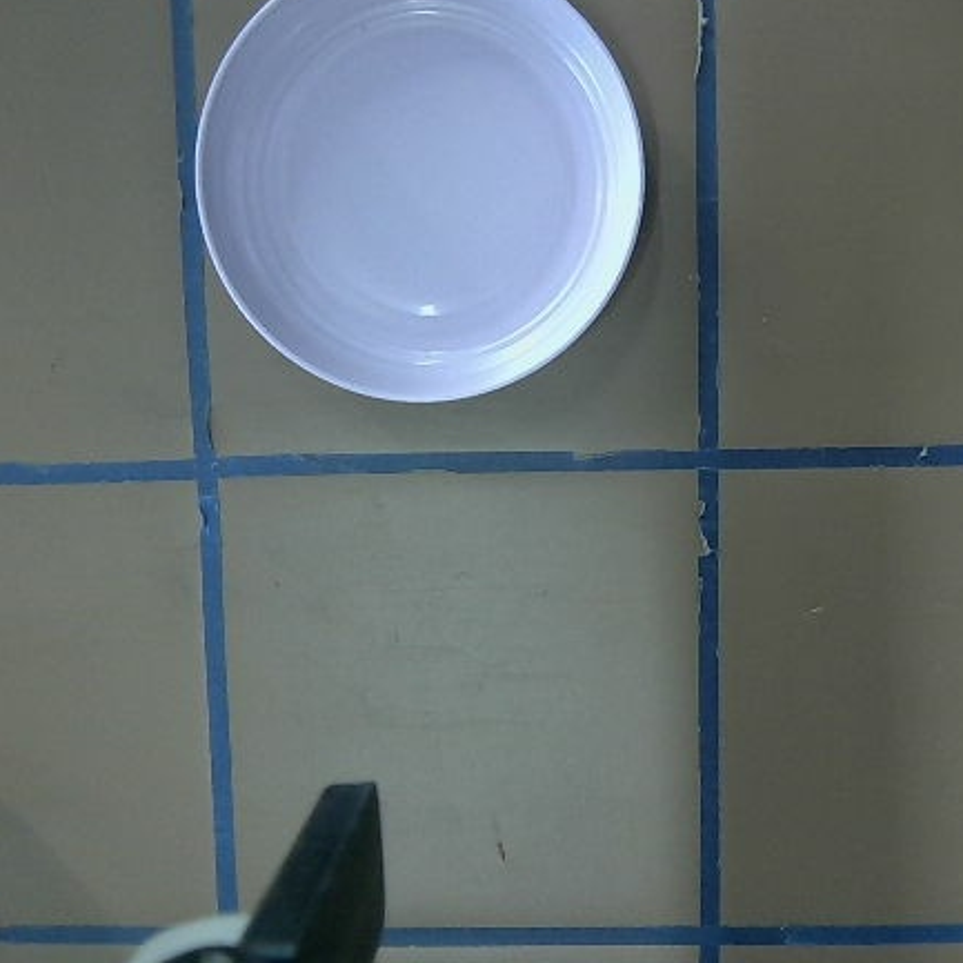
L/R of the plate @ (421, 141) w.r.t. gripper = left
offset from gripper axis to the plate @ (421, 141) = left: 4.0 inches, up: 6.2 inches
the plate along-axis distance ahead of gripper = 13.4 inches
